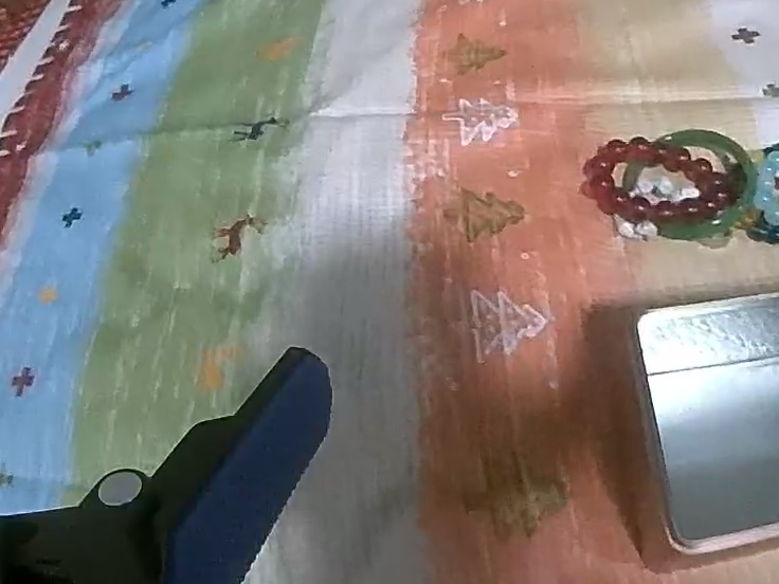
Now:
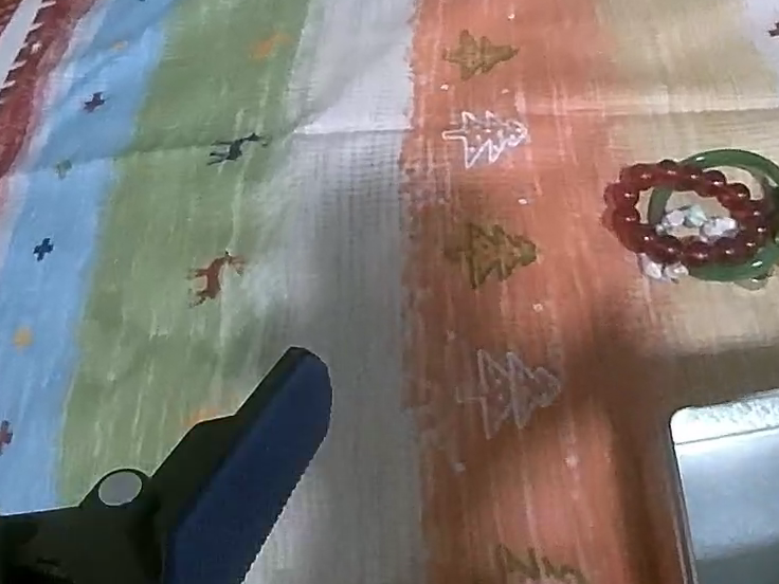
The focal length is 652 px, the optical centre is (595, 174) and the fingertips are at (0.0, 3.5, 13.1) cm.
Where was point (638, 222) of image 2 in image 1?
[613, 186]
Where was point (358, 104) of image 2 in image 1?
[366, 93]
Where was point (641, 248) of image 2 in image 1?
[616, 209]
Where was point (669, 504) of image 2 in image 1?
[641, 420]
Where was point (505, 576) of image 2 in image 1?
[492, 484]
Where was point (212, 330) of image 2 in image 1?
[231, 282]
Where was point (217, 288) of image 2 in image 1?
[238, 245]
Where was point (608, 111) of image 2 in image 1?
[586, 100]
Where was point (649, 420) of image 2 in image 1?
[623, 349]
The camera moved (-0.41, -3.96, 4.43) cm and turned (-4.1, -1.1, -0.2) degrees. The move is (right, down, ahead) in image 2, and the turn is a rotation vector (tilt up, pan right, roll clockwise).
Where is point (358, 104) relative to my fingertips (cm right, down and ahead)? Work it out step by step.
Match in image 1: (366, 93)
Lens distortion: small
Without the rotation = (366, 93) rotated by (4.1, 1.1, 0.2) degrees = (378, 45)
Shift in y = 45 - 104 = -59 px
Pixels from centre = 45 - 174 = -129 px
Depth = (focal length * move down - pixels from centre * move ahead) / shift = (652 * (-3.96) - (-129) * 4.43) / (-59) = (-2581.92 - (-571.47)) / (-59) = -2010.45 / (-59) = 34.1 cm
Right of the camera: about -13.1 cm
Down from the camera: about -3.9 cm
Offset = (right, down, depth) - fingertips = (-13.1, -3.9, 34.1) - (0.0, 3.5, 13.1) = (-13.1, -7.4, 21.0) cm
Would the fingertips close on that exact spot? no
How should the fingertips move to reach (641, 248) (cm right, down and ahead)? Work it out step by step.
Match in image 1: (616, 209)
Lens distortion: small
Without the rotation = (616, 209) rotated by (4.1, 1.1, 0.2) degrees = (628, 162)
Shift in y = 162 - 248 = -86 px
Pixels from centre = 162 - 174 = -12 px
Depth = (focal length * move down - pixels from centre * move ahead) / shift = (652 * (-3.96) - (-12) * 4.43) / (-86) = (-2581.92 - (-53.16)) / (-86) = -2528.76 / (-86) = 29.4 cm
Right of the camera = (x - centre x) * depth / focal length = (641 - 595) * 29.4 / 652 = 2.1 cm
Down from the camera = (y - centre y) * depth / focal length = (248 - 174) * 29.4 / 652 = 3.3 cm
Offset = (right, down, depth) - fingertips = (2.1, 3.3, 29.4) - (0.0, 3.5, 13.1) = (2.1, -0.2, 16.3) cm
Would the fingertips close on that exact spot? no
